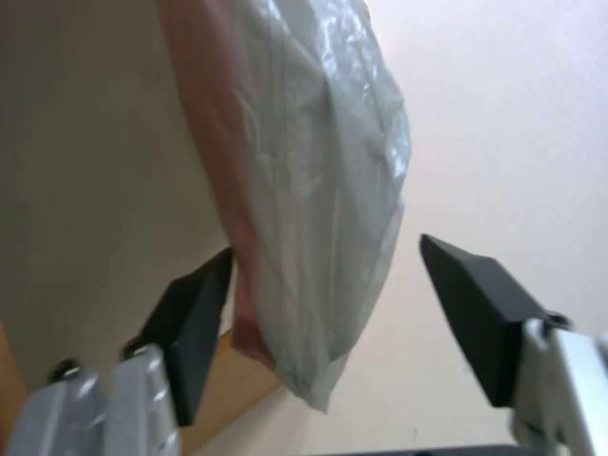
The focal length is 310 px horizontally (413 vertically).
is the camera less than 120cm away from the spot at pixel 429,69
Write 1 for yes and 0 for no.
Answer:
1
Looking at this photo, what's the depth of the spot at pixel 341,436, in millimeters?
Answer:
~570mm
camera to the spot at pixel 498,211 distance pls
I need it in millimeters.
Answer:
~634mm
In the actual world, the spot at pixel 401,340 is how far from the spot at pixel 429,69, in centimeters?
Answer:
~51.5cm
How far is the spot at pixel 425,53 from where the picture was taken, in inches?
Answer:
~31.2in
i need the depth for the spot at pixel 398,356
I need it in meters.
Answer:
~0.591m
